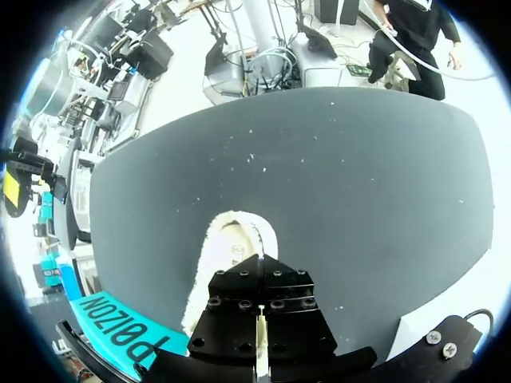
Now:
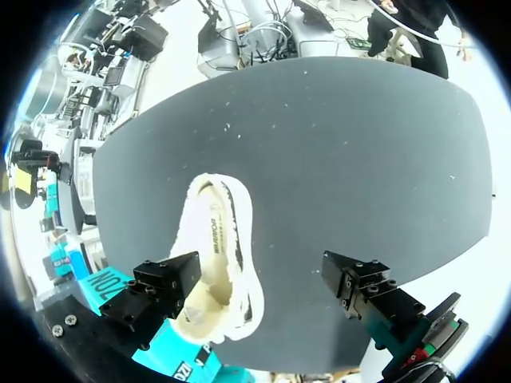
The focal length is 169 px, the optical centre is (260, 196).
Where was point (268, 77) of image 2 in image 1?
[293, 105]
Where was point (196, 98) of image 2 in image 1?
[213, 121]
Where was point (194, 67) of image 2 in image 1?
[199, 90]
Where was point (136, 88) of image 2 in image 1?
[138, 107]
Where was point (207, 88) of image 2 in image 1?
[225, 112]
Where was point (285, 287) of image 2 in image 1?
hidden
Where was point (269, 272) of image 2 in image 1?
hidden
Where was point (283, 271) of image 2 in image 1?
hidden
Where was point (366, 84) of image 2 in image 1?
[385, 115]
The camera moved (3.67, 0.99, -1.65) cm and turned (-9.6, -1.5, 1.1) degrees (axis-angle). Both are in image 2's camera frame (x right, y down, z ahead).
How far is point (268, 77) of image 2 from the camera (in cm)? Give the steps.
In image 1: (293, 105)
Lens distortion: too large to triangulate
Estimated depth ≈ 20.2 cm
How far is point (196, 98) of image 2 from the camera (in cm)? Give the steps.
In image 1: (213, 121)
Lens distortion: too large to triangulate
Estimated depth ≈ 23.2 cm
